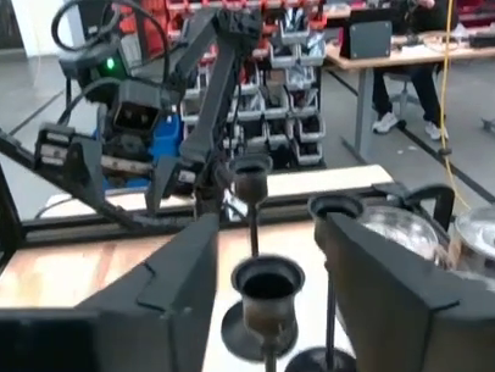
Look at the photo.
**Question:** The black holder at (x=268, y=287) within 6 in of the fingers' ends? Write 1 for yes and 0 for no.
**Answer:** 1

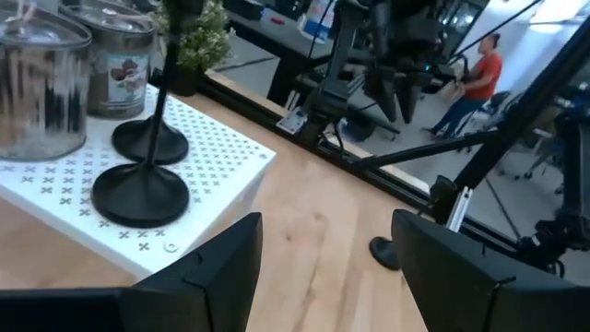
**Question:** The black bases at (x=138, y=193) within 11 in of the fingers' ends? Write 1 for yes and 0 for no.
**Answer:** 1

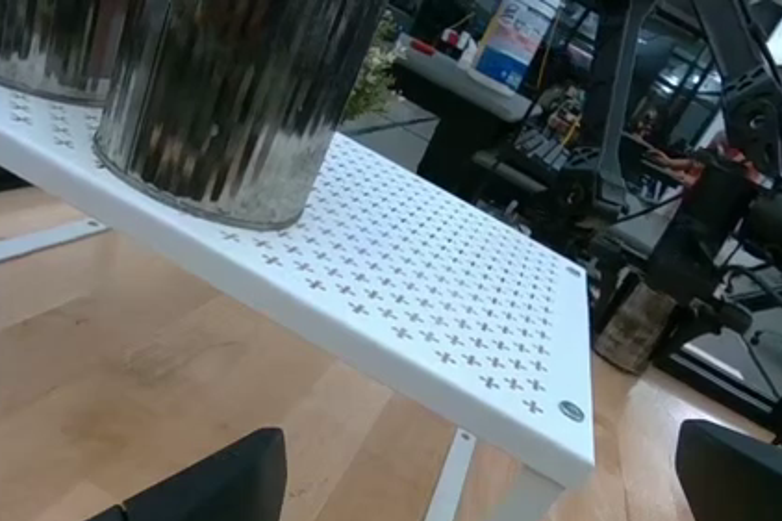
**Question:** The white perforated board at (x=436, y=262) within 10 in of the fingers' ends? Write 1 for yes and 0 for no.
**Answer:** 1

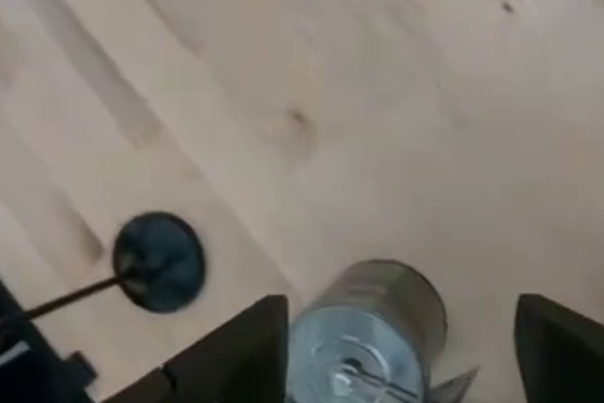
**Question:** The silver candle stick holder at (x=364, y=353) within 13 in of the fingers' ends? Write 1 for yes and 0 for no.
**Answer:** 1

